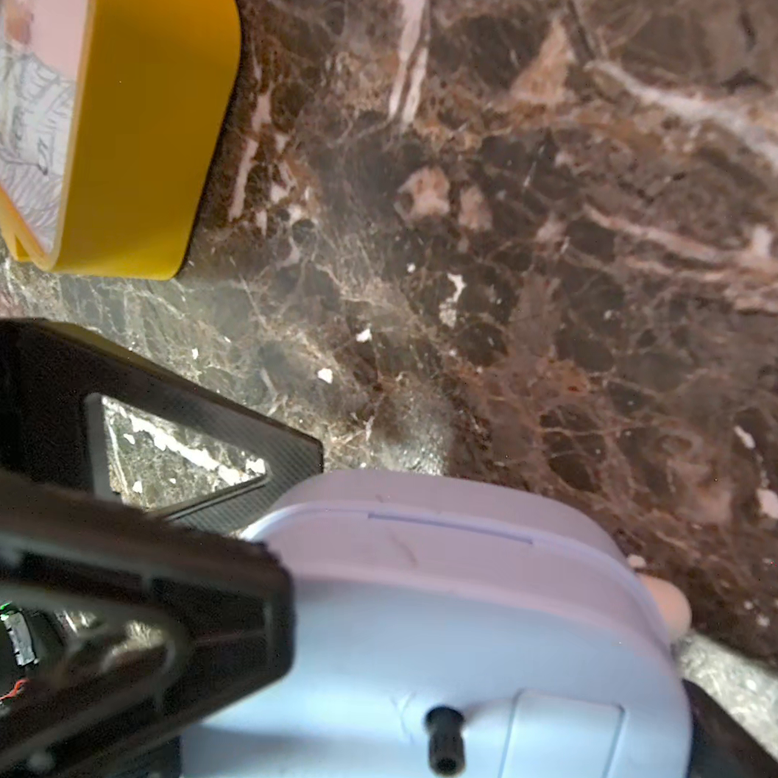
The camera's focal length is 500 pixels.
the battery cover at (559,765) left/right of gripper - right
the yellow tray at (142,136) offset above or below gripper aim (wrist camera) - up 3.7 inches
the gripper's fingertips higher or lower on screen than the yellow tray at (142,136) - lower
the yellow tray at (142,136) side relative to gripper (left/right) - left
